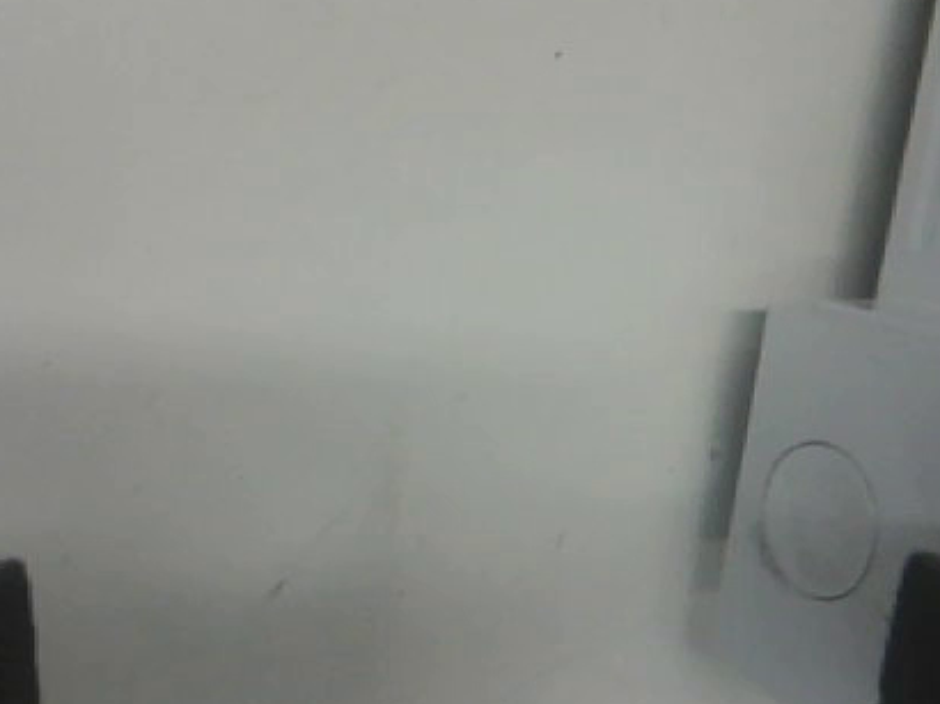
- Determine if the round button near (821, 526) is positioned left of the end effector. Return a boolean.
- false
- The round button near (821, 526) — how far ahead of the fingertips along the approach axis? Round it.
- 0.13m
